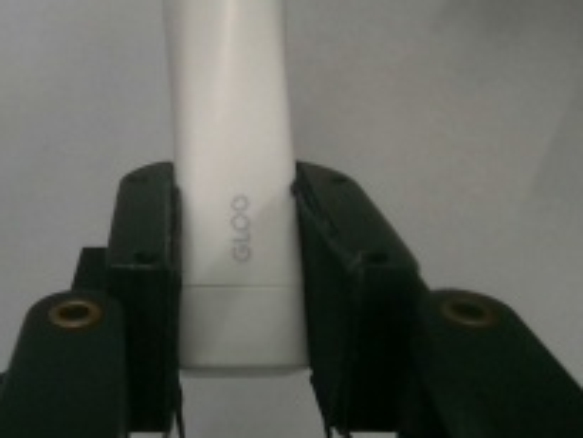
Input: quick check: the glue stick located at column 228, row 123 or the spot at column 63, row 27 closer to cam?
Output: glue stick located at column 228, row 123
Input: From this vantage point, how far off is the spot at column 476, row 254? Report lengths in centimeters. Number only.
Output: 20.4
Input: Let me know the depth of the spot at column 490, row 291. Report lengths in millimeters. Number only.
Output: 200
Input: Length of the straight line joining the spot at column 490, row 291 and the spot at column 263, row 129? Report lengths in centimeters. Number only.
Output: 13.3
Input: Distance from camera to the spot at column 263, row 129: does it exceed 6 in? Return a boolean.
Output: False
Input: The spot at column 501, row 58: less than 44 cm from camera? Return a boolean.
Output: True
